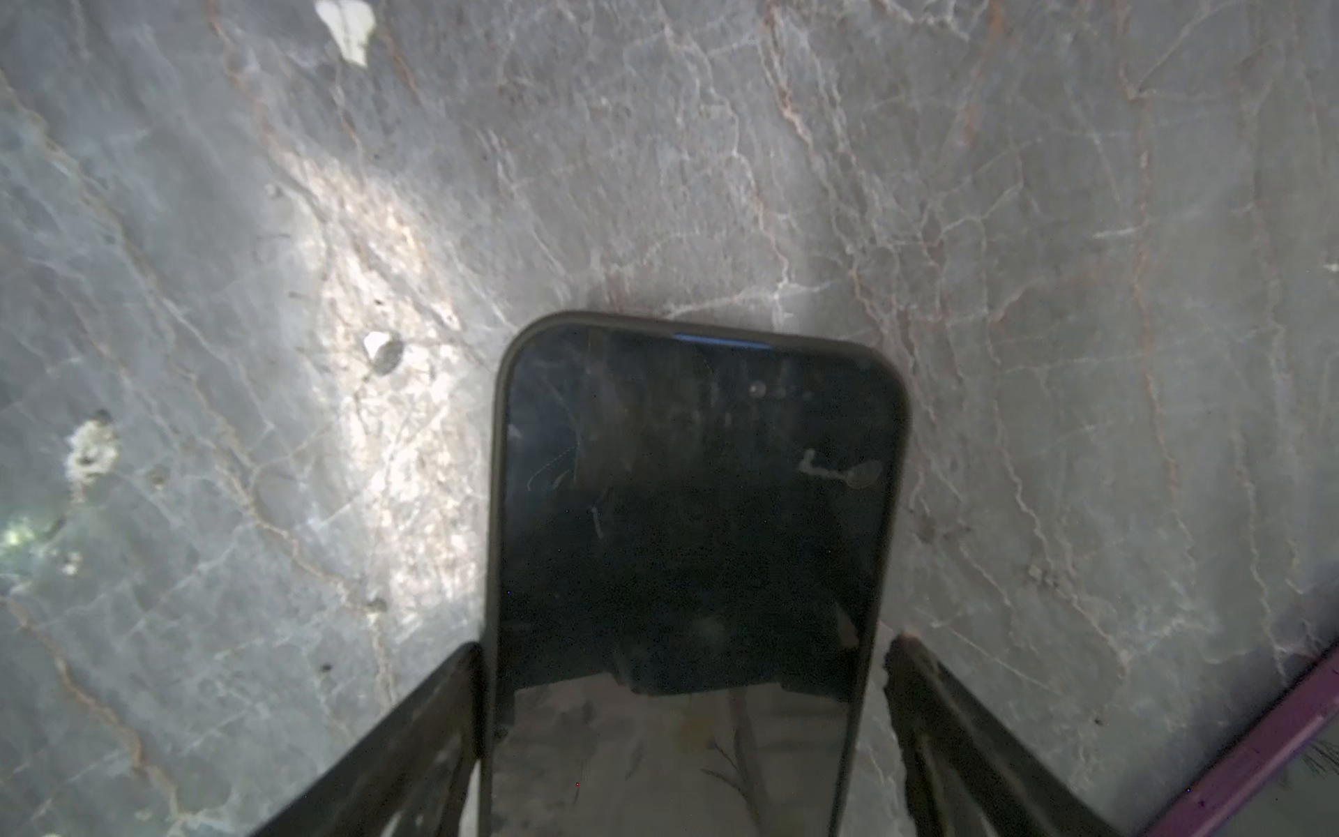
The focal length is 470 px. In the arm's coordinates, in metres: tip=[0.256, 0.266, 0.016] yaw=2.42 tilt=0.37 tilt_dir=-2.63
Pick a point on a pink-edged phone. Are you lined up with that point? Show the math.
Pink-edged phone: pixel (1234, 792)
Spot straight below the gripper: (680, 662)
Offset right in the picture ≈ 0.137 m
Offset up in the picture ≈ -0.043 m
Picture right, in the arm's axes = (cos(yaw), sin(yaw)) = (cos(2.42), sin(2.42)) = (-0.751, 0.661)
Picture up, in the arm's axes = (-sin(yaw), cos(yaw)) = (-0.661, -0.751)
Move = offset right × picture right + offset up × picture up = 0.137 × (-0.751, 0.661) + (-0.043) × (-0.661, -0.751) = (-0.074, 0.123) m
Target = tip + move = (0.256, 0.266) + (-0.074, 0.123) = (0.182, 0.389) m
Length of the move = √((-0.074)² + 0.123²) = 0.144 m
Lined up (within 0.02 m)? 0.144 ≥ 0.02, so no
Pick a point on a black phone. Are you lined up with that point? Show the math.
Black phone: pixel (699, 455)
Spot straight below the gripper: (680, 662)
Offset right in the picture ≈ 0.004 m
Offset up in the picture ≈ 0.041 m
Picture right, in the arm's axes = (cos(yaw), sin(yaw)) = (cos(2.42), sin(2.42)) = (-0.751, 0.661)
Picture up, in the arm's axes = (-sin(yaw), cos(yaw)) = (-0.661, -0.751)
Move = offset right × picture right + offset up × picture up = 0.004 × (-0.751, 0.661) + 0.041 × (-0.661, -0.751) = (-0.030, -0.028) m
Target = tip + move = (0.256, 0.266) + (-0.030, -0.028) = (0.226, 0.238) m
Length of the move = √((-0.030)² + (-0.028)²) = 0.041 m
Lined up (within 0.02 m)? 0.041 ≥ 0.02, so no
